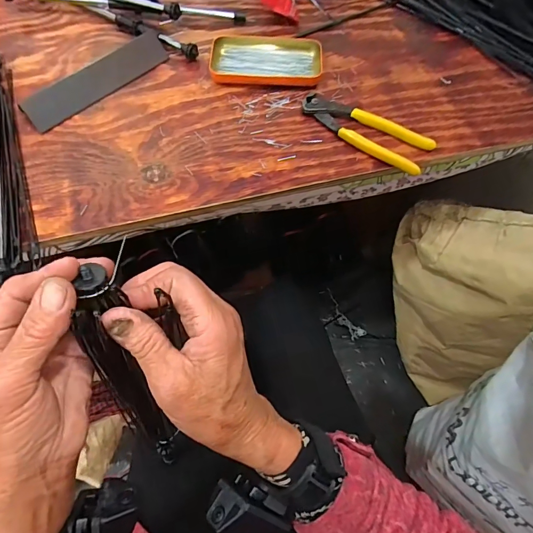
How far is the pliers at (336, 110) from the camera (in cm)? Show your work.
Edges: (305, 96), (430, 151)
Real size across the view ≈ 16.7 cm
Size in pixels = √((430 − 305)² + (151 − 96)²) = 137 px
Focal length ≈ 380 px
Distance from the camera = focal length × real size ÷ size in pixels = 380 × 16.7 ÷ 137 = 46.3 cm
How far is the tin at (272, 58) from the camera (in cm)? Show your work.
Edges: (210, 58), (322, 63)
Real size across the view ≈ 15.1 cm
Size in pixels = √((322 − 210)² + (63 − 58)²) = 112 px
Distance from the camera = focal length × real size ÷ size in pixels = 380 × 15.1 ÷ 112 = 51.2 cm
